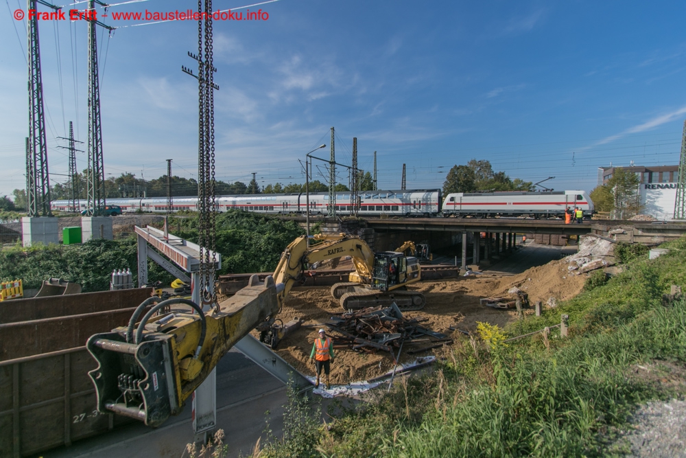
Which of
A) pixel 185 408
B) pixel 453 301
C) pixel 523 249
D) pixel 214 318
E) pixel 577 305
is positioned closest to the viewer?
pixel 214 318

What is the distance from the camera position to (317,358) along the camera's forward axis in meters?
8.34

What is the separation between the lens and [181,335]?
12.6 feet

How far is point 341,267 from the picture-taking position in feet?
88.9

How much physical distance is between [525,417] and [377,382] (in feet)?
17.8

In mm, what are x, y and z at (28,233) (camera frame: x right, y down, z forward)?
(-18250, 239, 19359)

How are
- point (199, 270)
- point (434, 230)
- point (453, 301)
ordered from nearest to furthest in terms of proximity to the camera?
1. point (199, 270)
2. point (453, 301)
3. point (434, 230)

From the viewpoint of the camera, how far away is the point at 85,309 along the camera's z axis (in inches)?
388

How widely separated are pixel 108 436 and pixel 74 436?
1.91ft

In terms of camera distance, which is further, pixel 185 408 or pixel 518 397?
pixel 185 408

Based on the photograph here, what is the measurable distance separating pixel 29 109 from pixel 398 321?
22.1 metres

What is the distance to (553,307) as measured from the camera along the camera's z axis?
13.0 m

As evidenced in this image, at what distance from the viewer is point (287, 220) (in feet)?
112

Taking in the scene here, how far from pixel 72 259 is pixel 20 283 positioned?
4933 mm

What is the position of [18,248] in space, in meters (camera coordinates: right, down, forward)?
(-18.48, 1.13, 18.98)

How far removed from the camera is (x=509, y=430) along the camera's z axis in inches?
144

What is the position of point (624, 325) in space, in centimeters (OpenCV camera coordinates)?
(550, 189, 651)

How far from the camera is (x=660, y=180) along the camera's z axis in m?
75.6

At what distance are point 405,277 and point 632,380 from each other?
10.5 metres

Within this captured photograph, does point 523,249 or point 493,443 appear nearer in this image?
point 493,443

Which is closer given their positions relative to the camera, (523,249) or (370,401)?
(370,401)

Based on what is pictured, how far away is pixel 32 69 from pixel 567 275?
30.0 meters

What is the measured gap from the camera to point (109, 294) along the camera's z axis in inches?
401
